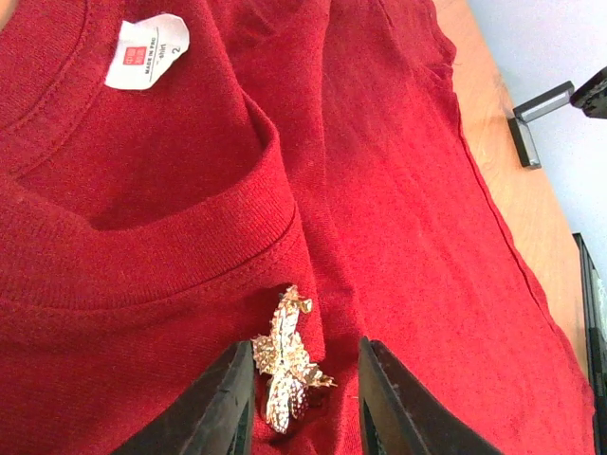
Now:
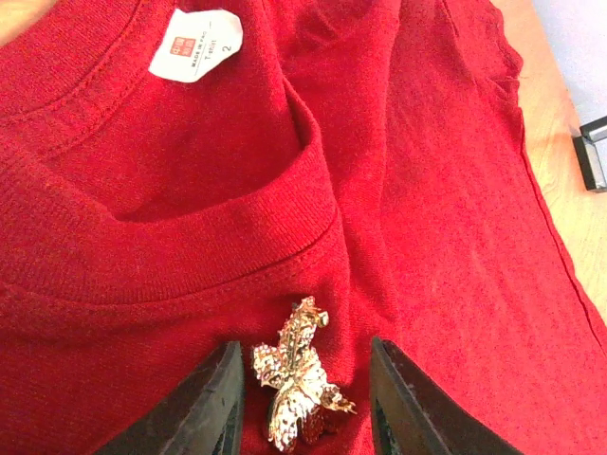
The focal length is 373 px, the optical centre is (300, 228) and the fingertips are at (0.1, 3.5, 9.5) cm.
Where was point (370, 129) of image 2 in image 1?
[309, 119]
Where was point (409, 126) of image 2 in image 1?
[348, 113]
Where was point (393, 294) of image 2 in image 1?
[347, 273]
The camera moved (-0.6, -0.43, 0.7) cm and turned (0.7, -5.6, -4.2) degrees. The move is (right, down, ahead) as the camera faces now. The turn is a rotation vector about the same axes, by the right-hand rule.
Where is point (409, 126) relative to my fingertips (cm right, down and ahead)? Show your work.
In image 1: (348, 113)
Lens distortion: small
Without the rotation = (348, 113) rotated by (-0.7, 5.6, 4.2) degrees = (394, 121)
Shift in x = 394 - 409 = -15 px
Pixels from centre = 394 - 300 = 94 px
Depth = (focal length × move right - pixels from centre × move ahead) / shift = (373 × (-0.6) - 94 × 0.7) / (-15) = (-223.8 - 65.8) / (-15) = -289.6 / (-15) = 19.3 cm
Right of the camera = (x - centre x) × depth / focal length = (409 - 300) × 19.3 / 373 = 5.6 cm
Down from the camera = (y - centre y) × depth / focal length = (126 - 228) × 19.3 / 373 = -5.3 cm
From the fingertips = (right, down, depth) - fingertips = (5.6, -5.3, 19.3) - (0.1, 3.5, 9.5) = (5.5, -8.8, 9.8) cm
If I closed now, would that point be between the fingertips? no
